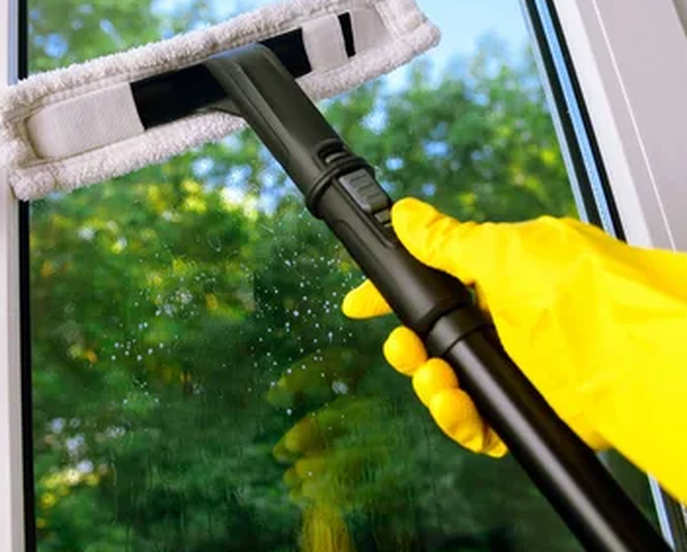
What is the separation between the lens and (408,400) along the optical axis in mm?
688

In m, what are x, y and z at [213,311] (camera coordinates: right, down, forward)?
(-0.12, 0.03, 0.65)

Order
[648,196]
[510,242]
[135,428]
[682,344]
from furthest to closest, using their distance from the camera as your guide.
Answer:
[648,196], [135,428], [510,242], [682,344]

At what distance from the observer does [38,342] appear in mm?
587

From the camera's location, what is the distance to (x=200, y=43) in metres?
0.58

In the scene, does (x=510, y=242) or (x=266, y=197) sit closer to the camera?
(x=510, y=242)

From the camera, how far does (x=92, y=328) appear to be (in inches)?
24.0

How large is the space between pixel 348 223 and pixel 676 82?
47cm

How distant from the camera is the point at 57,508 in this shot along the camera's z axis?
567mm

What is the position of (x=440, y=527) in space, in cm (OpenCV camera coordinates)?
(8, 22, 67)

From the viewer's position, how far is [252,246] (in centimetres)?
68

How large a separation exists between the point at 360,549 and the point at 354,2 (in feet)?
1.58

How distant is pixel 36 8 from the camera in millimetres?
640

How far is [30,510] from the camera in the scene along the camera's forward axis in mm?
558

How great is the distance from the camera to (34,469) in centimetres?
57

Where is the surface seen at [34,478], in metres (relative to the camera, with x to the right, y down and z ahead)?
(-0.24, 0.16, 0.56)

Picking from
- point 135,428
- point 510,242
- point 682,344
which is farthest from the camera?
point 135,428

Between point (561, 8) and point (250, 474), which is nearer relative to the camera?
point (250, 474)

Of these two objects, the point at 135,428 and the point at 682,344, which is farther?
the point at 135,428

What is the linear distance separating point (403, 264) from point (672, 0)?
0.55 meters

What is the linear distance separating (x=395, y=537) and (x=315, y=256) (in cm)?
25

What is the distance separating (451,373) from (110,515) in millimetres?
297

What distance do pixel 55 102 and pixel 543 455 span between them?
0.43 m
